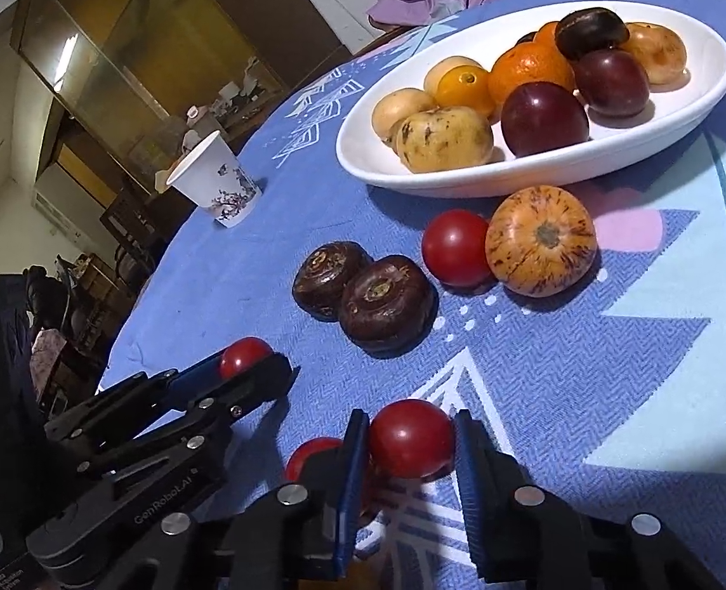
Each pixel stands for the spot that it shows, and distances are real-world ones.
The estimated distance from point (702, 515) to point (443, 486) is 8 centimetres.
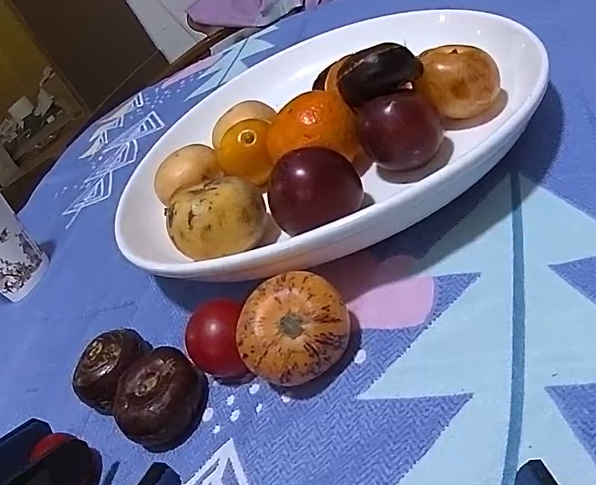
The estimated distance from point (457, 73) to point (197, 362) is 17 centimetres.
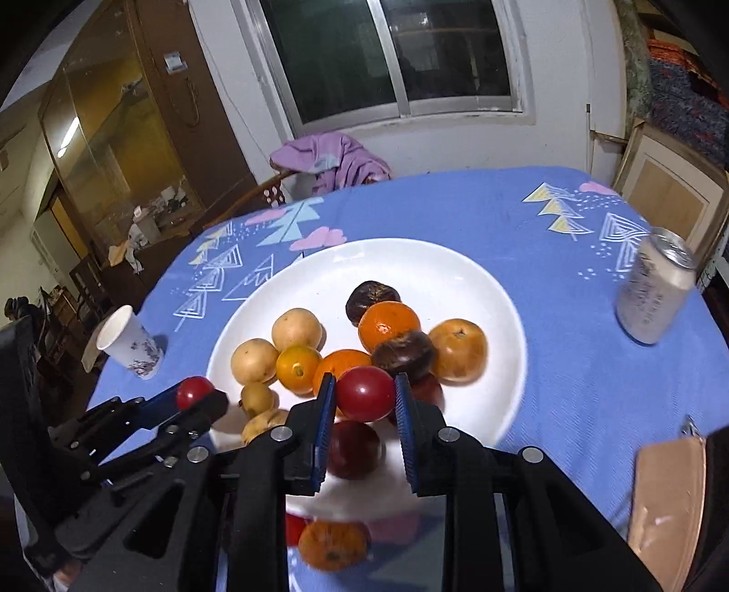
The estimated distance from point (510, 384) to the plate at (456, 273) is 12 centimetres.
